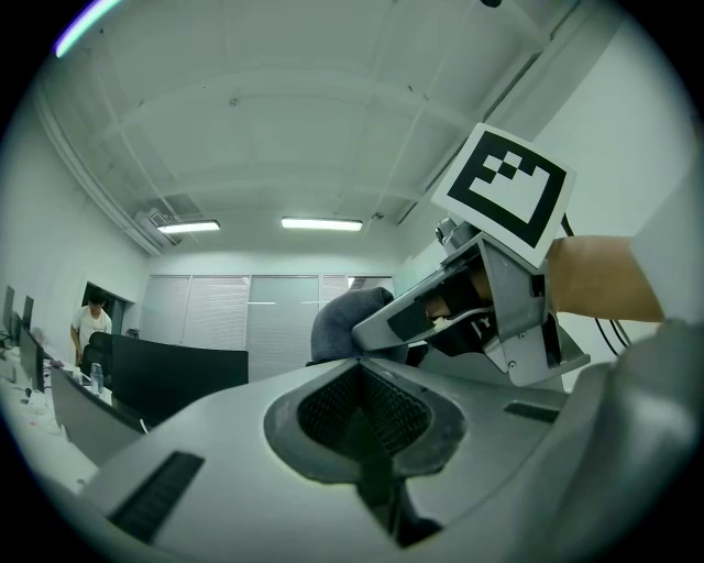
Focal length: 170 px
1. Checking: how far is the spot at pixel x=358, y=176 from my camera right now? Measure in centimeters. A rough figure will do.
~244 centimeters.
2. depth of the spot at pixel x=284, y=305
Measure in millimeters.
~2499 millimeters.
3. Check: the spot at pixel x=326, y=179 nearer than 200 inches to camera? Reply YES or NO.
YES.
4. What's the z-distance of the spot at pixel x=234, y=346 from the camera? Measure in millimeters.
~2083 millimeters.
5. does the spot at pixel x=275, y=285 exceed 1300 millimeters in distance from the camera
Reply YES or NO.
YES.
